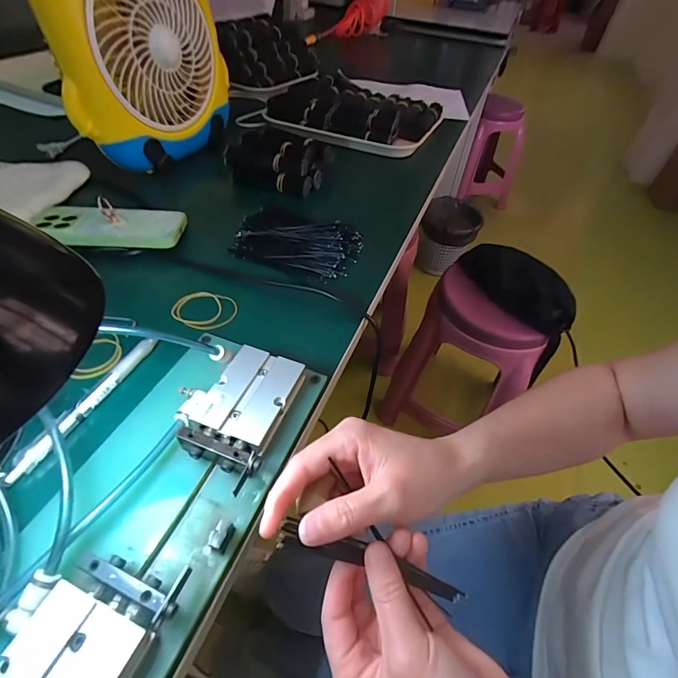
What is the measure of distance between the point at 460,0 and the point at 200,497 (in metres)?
2.20

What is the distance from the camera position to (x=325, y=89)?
0.73 meters

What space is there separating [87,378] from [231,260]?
0.19 meters

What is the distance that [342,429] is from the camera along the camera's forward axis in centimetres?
22.8

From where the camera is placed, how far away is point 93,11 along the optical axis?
0.42m

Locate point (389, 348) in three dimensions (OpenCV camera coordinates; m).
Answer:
(0.160, 0.031, 1.211)

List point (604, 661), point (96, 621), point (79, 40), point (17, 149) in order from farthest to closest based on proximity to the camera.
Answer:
point (17, 149) > point (79, 40) > point (604, 661) > point (96, 621)

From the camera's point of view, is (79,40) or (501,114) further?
(501,114)

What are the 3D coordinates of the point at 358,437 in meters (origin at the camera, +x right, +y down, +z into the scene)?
(0.011, 0.058, 0.224)

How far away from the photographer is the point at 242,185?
54.2 centimetres

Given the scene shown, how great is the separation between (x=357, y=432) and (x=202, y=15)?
623 mm

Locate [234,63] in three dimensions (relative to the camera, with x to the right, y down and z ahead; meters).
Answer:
(-0.210, -0.551, 0.767)

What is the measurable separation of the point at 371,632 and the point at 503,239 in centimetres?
264.7

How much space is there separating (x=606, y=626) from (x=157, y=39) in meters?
0.74

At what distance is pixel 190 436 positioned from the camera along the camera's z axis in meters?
0.25

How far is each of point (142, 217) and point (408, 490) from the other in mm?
418

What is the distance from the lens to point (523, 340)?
79.5cm

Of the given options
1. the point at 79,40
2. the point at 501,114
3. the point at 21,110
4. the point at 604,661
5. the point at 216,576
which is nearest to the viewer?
the point at 216,576

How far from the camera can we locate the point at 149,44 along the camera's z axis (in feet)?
1.56

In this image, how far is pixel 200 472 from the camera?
0.26m

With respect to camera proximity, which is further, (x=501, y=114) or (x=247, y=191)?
(x=501, y=114)

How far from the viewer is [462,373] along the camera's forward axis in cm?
126.1

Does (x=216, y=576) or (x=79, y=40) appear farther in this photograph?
(x=79, y=40)
